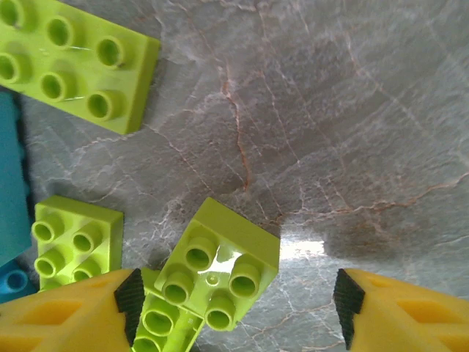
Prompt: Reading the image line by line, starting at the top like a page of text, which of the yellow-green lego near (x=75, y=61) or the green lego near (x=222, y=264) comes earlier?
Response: the yellow-green lego

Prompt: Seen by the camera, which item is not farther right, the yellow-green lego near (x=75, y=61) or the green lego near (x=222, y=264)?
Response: the yellow-green lego

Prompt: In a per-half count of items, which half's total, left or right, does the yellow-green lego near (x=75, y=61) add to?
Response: left

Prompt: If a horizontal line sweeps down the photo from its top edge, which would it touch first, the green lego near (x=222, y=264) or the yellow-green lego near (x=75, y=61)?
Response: the yellow-green lego

